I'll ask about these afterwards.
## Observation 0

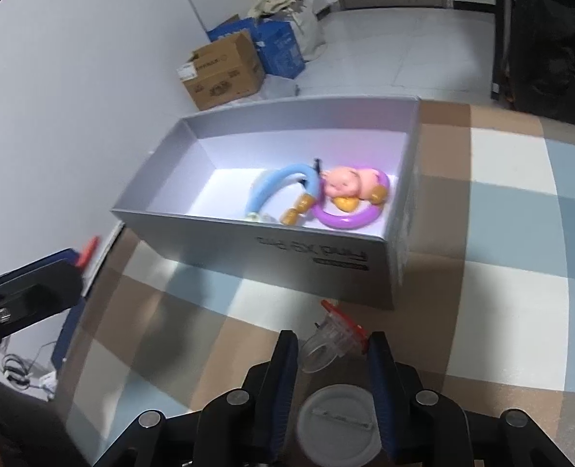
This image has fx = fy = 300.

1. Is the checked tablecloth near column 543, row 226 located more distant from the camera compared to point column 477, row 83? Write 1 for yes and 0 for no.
0
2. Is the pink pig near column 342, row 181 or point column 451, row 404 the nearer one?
point column 451, row 404
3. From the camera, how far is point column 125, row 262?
242 millimetres
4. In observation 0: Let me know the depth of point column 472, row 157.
176 millimetres
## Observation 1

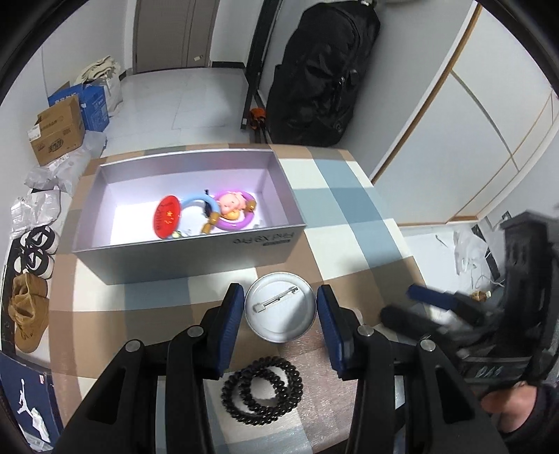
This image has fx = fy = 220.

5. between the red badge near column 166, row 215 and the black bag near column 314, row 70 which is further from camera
the black bag
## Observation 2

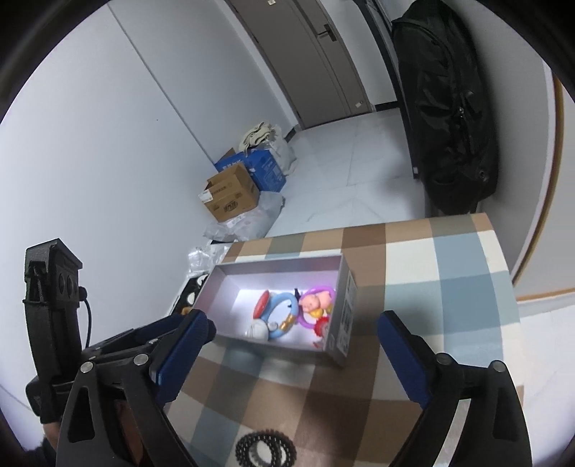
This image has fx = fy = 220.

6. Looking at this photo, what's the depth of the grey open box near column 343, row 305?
192 millimetres
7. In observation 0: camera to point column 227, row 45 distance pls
875 millimetres
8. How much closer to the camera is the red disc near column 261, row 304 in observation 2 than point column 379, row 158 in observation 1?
143 millimetres
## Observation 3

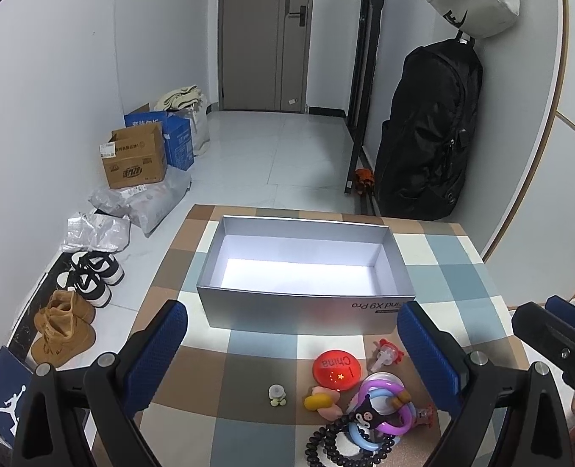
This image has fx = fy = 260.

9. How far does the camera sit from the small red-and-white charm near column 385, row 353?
202 millimetres
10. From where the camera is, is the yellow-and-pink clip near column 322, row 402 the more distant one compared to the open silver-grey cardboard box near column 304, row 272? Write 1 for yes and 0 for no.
0
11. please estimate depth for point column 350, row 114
2079 millimetres
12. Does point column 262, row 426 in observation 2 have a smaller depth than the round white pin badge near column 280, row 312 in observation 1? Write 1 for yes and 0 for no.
0
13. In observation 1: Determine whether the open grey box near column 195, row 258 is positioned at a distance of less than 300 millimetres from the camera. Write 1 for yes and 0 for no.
1
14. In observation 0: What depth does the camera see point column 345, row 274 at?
123 millimetres
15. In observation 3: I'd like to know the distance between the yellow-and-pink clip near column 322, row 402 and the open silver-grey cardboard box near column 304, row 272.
150 millimetres
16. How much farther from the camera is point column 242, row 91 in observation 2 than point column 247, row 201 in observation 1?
1311 millimetres
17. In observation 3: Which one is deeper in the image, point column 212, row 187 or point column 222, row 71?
point column 222, row 71
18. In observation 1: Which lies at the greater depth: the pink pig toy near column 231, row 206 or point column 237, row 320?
the pink pig toy near column 231, row 206
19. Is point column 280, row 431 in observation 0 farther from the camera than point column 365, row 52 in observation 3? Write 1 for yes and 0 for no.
0
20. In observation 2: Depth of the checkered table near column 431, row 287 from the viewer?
199 millimetres
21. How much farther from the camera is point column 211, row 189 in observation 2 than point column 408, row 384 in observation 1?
1014 millimetres
